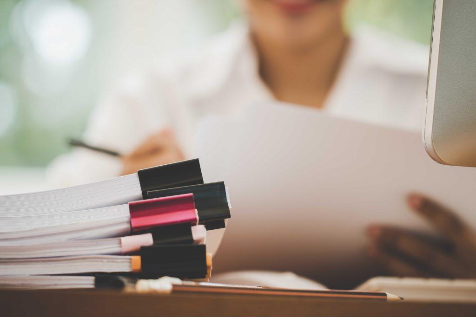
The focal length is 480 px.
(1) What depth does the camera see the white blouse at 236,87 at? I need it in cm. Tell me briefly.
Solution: About 61.5 centimeters.
